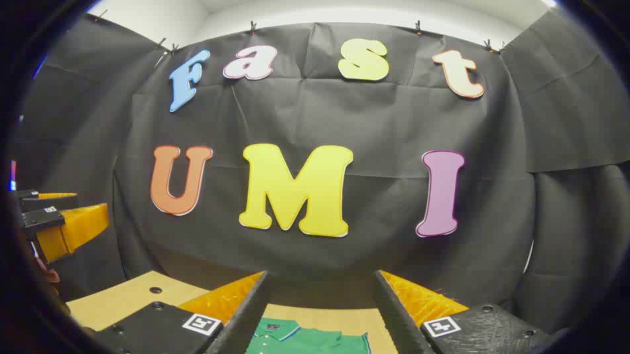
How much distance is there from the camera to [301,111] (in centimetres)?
70.3

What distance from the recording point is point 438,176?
1.926 feet

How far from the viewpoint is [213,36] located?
0.836 metres

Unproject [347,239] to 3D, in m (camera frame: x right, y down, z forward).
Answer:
(0.095, 0.212, 0.603)

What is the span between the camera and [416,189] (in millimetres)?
595

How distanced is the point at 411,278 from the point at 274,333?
492mm

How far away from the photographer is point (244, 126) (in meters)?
0.696

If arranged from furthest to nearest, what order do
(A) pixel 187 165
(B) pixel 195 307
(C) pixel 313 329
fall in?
(A) pixel 187 165, (C) pixel 313 329, (B) pixel 195 307

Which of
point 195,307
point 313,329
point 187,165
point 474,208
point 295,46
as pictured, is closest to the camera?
point 195,307

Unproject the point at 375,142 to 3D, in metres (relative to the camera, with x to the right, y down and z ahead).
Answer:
(0.194, -0.128, 0.655)

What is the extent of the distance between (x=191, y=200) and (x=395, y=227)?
676mm

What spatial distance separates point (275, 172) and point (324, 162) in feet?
0.510

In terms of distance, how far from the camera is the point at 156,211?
639 mm

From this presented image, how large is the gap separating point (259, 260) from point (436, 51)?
49.97 inches

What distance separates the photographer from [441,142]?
631 mm

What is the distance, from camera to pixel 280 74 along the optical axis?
0.751 meters

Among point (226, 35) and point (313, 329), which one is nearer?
point (313, 329)

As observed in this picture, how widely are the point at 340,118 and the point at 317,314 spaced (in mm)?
775

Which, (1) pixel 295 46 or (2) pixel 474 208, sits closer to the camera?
(2) pixel 474 208

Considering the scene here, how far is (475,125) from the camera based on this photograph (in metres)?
0.614

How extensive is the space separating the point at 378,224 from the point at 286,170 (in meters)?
0.338

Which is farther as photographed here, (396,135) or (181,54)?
(181,54)

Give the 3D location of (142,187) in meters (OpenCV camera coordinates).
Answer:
(-0.708, 0.043, 0.656)
